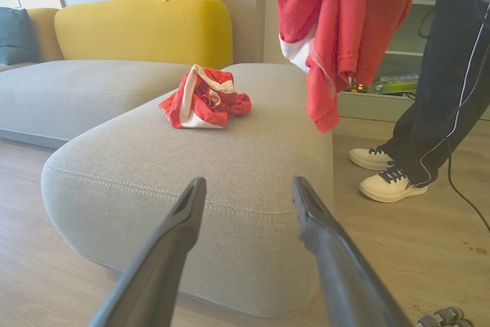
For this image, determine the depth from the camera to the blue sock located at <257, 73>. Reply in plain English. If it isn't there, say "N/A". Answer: N/A
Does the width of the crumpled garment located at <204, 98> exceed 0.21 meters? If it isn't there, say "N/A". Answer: no
